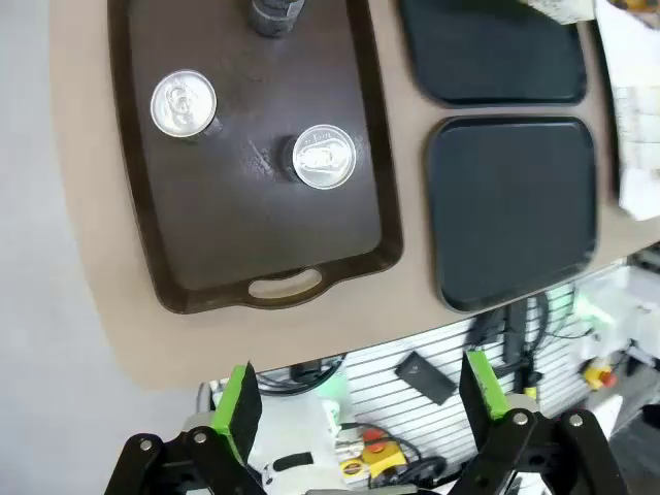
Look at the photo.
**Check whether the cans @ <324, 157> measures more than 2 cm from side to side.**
Yes.

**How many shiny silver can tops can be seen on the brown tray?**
There are two shiny silver can tops.

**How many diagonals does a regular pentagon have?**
A regular pentagon has five diagonals.

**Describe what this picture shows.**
A black gripper with green strips is seen from above a tan table holding drink cans on a brown tray beside black trays, with cables and equipment below the table edge.

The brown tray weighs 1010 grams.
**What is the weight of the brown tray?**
1010 grams

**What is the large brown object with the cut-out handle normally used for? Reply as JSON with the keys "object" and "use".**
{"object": "tray", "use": "carrying and serving food and drinks"}

